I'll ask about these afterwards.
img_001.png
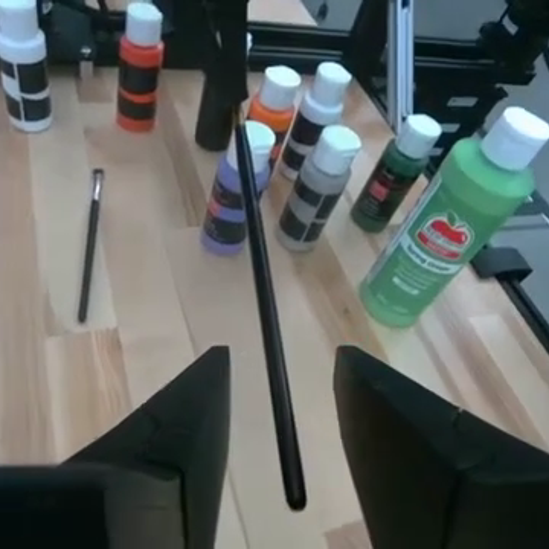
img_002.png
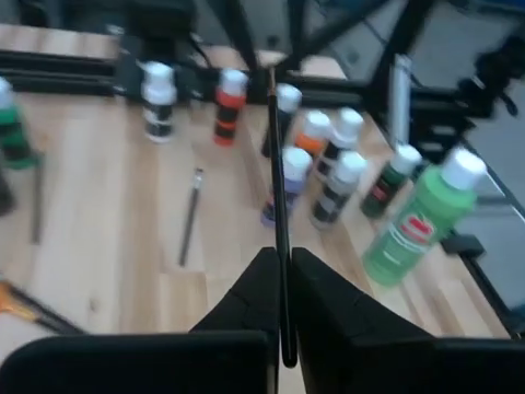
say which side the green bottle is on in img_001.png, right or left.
Right
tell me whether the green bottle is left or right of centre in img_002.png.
Right
